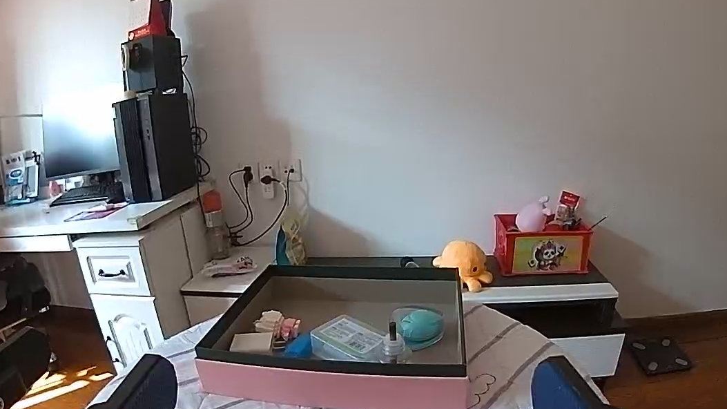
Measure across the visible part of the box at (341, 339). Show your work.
True size ≈ 30.9 cm
Opposite edges: (205, 336), (464, 342)
Size in the image = √((464 - 205)² + (342 - 336)²) = 259 px
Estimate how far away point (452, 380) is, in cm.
37.2
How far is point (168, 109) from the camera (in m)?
1.377
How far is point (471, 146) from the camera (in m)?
1.496
